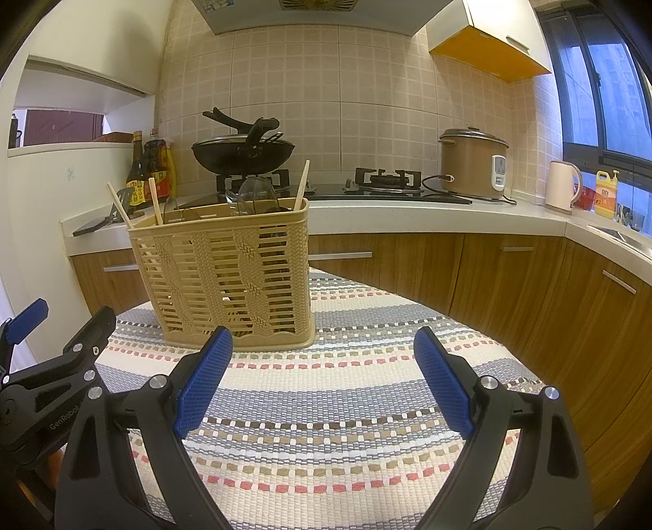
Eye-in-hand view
In this image, the point at (150,152) is behind the point at (446,343) by roughly 42.5 centimetres.
Depth-wise, of the point at (455,301) and the point at (373,212), the nearer is the point at (373,212).
Between the point at (420,417) and the point at (485,201), the object deeper in the scene is the point at (485,201).
The distance between the camera and the point at (156,203) comes out to 24.1 centimetres.
